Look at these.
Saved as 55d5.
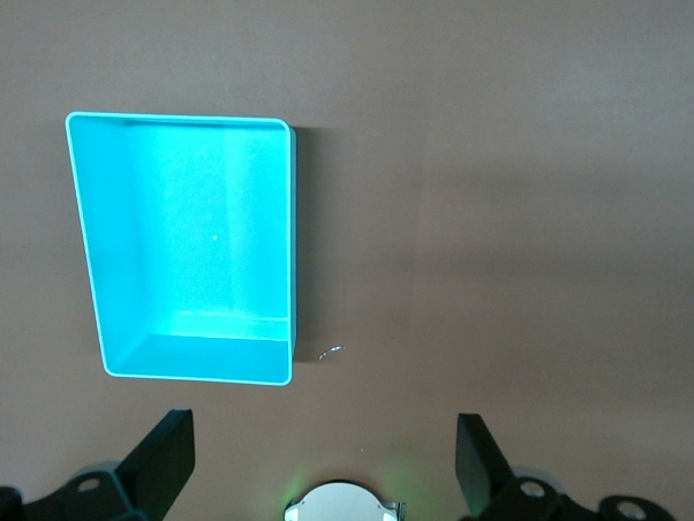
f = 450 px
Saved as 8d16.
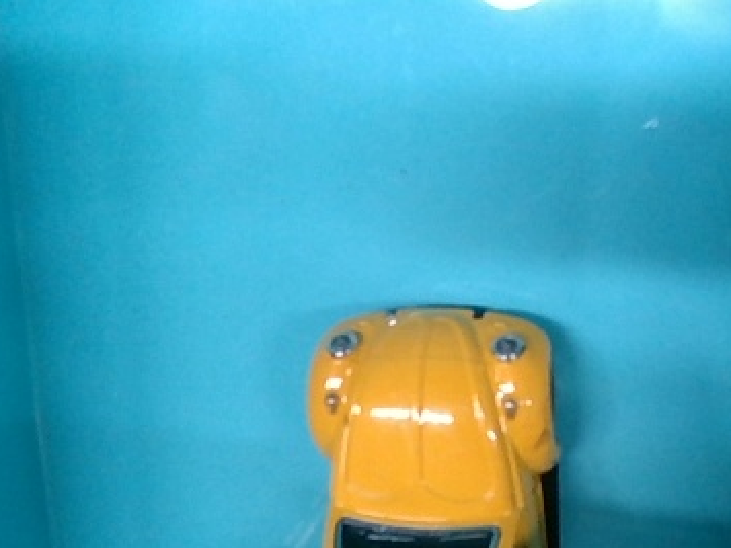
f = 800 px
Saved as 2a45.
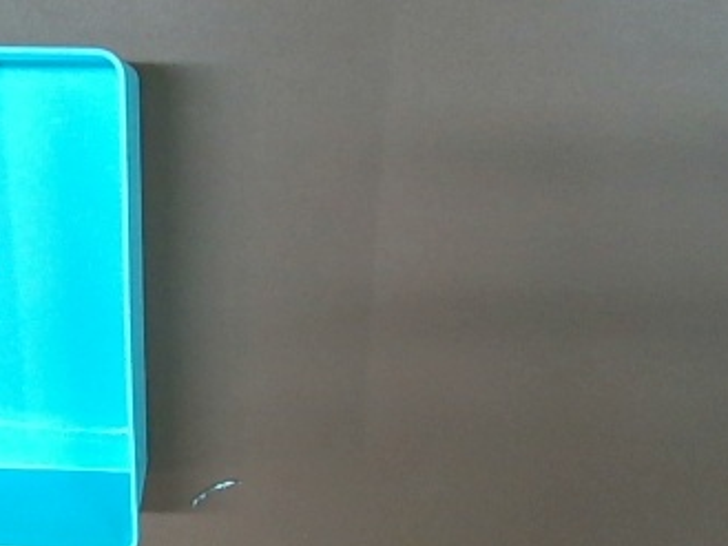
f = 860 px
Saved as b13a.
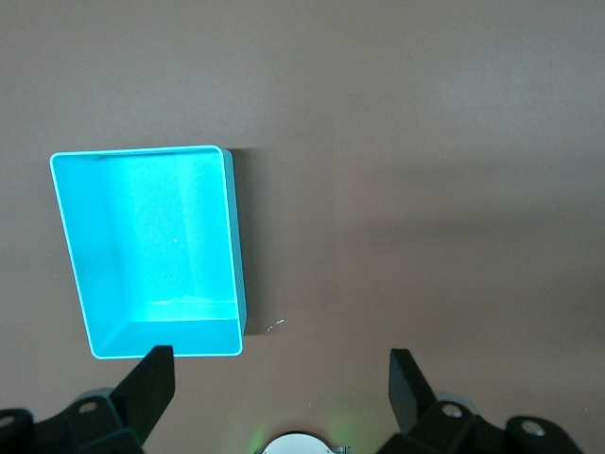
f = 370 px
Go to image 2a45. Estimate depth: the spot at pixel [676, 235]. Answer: around 62.9 centimetres
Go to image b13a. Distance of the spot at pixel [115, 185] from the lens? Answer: around 60.8 centimetres
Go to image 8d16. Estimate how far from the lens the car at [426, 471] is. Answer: around 13.4 centimetres
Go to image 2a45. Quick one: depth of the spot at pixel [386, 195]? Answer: around 60.3 centimetres
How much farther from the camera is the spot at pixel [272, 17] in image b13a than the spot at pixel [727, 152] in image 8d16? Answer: 40.9 centimetres
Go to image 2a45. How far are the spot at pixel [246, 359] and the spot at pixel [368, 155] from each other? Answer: around 17.0 centimetres
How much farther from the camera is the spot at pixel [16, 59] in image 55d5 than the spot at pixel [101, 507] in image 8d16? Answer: 35.8 centimetres
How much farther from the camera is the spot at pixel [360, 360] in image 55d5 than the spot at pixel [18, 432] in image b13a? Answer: 56.9 centimetres
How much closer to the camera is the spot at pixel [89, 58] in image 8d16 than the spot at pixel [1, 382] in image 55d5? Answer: 52.3 centimetres
